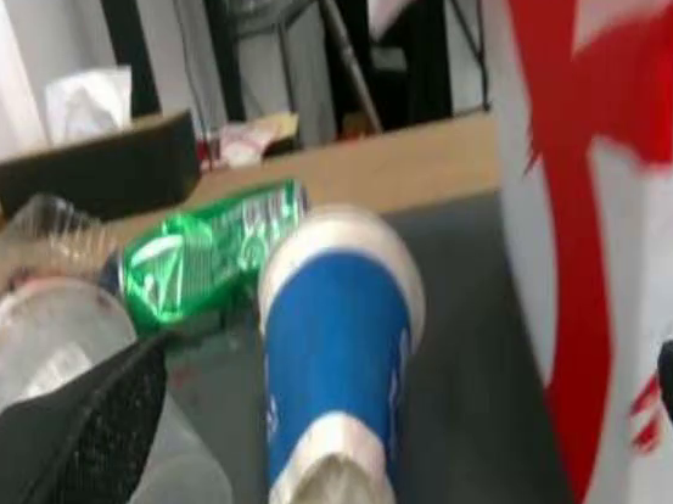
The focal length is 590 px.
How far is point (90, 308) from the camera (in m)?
0.324
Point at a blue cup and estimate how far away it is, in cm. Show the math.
Pixel: (334, 363)
Endpoints: (265, 391), (401, 391)
Size in the image = 401 - 265 = 136 px
Real size ≈ 6.5 cm
Depth = focal length * real size / size in the image = 590 * 6.5 / 136 = 28.2 cm
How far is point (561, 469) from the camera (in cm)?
27.9
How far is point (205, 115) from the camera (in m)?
1.349
